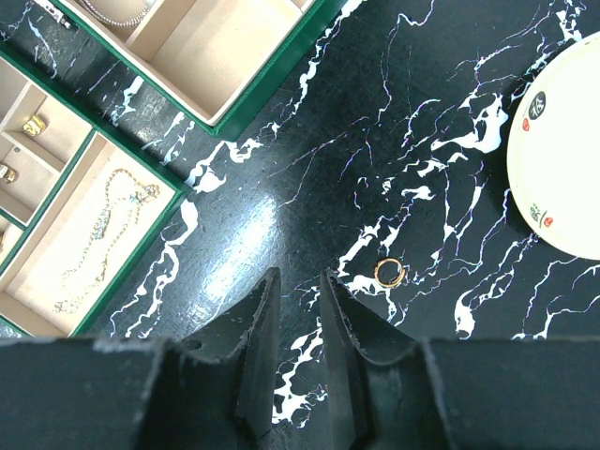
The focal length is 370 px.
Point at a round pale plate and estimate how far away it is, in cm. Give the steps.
Position in the image: (553, 158)
Opposite edges: (553, 61), (553, 245)
Apparent size = 245 - 61 = 184 px
Actual size ≈ 12.0 cm
Depth = focal length · actual size / apparent size = 370 · 12.0 / 184 = 24.1 cm
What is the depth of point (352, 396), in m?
0.07
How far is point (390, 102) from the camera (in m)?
0.25
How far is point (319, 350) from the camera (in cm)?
28.4
